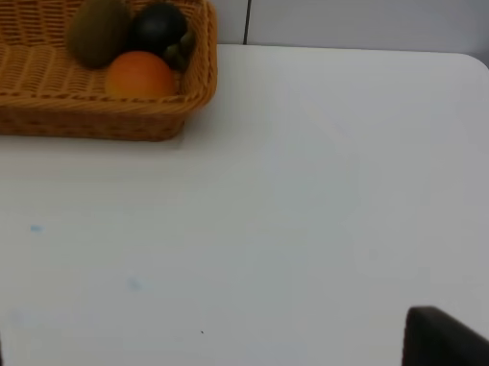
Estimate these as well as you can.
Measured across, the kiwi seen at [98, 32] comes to 7 centimetres.
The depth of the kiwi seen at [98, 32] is 65 centimetres.
